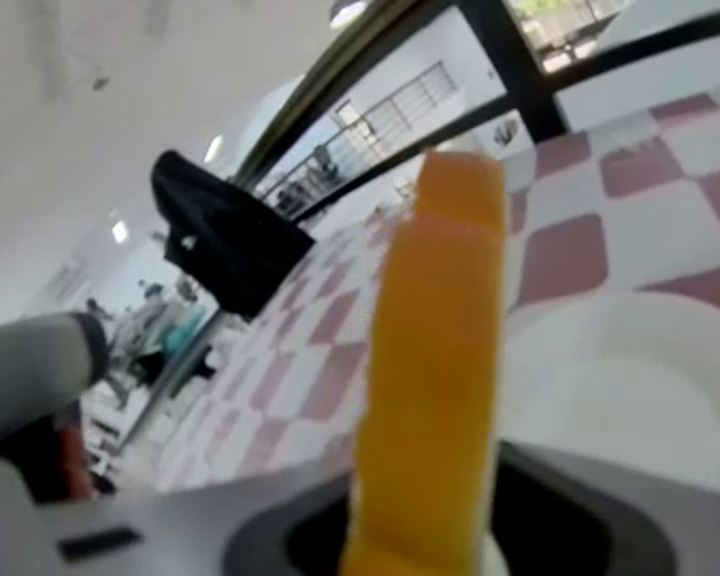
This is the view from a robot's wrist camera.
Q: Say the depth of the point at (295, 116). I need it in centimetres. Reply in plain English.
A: The point at (295, 116) is at a depth of 64.5 centimetres.
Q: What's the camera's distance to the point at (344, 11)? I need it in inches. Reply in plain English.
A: The camera sees the point at (344, 11) at a depth of 135.9 inches.
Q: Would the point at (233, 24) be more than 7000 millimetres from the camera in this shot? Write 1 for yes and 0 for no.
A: 0
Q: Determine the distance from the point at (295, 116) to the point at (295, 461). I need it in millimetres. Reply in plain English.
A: In the real scene, the point at (295, 116) and the point at (295, 461) are separated by 640 millimetres, point to point.
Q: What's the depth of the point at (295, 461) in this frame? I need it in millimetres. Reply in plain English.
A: From the viewpoint of this photo, the point at (295, 461) is 252 millimetres away.
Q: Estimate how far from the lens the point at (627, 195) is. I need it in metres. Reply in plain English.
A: From where the picture was taken, the point at (627, 195) is about 0.174 metres away.
